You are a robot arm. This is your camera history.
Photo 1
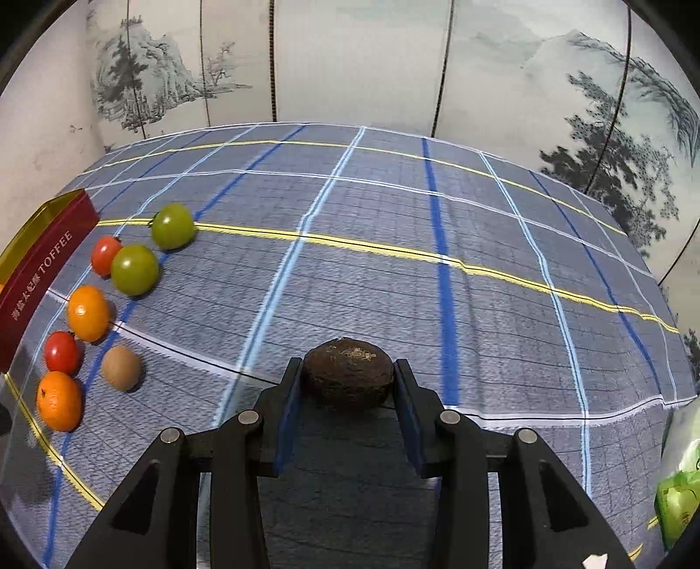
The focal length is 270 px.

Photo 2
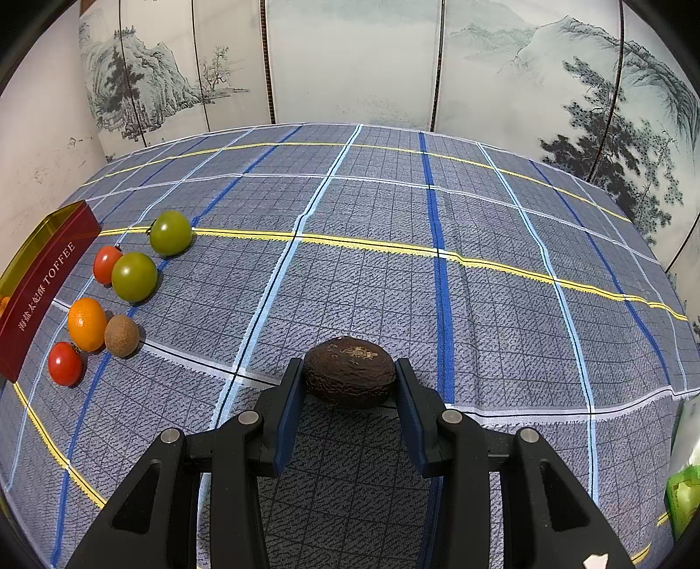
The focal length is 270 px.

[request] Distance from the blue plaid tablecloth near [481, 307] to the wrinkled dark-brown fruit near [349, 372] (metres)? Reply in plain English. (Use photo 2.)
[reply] Roughly 0.099 meters.
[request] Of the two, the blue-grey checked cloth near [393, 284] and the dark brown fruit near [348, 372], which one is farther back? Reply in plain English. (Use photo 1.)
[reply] Farther: the blue-grey checked cloth
